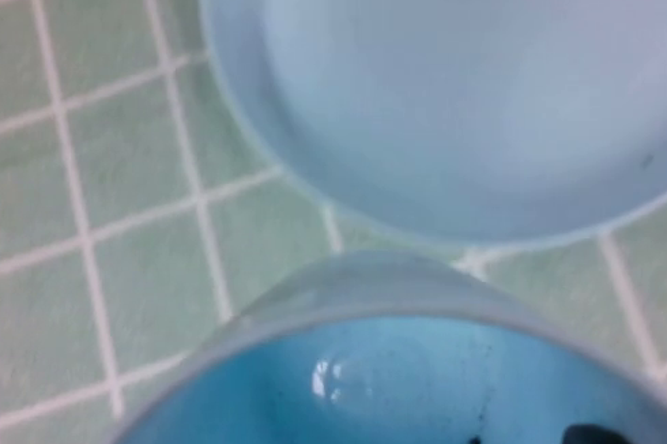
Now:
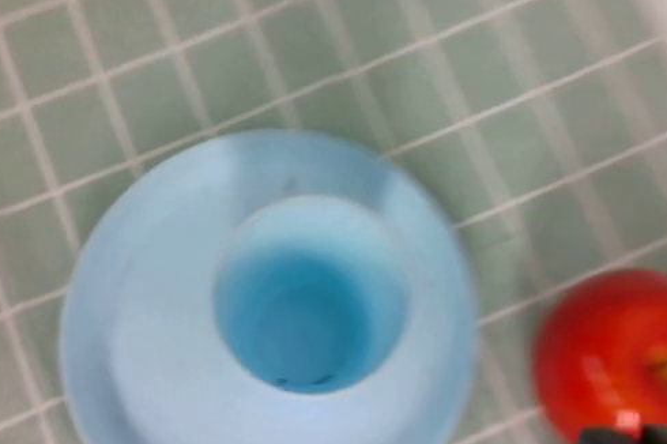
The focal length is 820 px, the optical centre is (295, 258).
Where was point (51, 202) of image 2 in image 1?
out of view
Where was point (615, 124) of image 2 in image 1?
out of view
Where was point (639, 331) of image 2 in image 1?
out of view
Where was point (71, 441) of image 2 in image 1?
[204, 117]
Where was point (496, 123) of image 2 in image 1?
out of view
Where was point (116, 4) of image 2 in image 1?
out of view
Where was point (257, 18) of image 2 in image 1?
out of view
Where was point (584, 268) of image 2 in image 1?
out of view
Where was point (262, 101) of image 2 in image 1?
out of view
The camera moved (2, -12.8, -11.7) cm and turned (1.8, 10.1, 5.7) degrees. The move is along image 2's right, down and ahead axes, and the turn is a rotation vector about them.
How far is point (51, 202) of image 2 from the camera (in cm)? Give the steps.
Same point in image 1: out of view, so can't triangulate
Depth ≈ 43.7 cm
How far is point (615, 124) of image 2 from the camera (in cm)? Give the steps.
Same point in image 1: out of view, so can't triangulate
Depth ≈ 46.1 cm
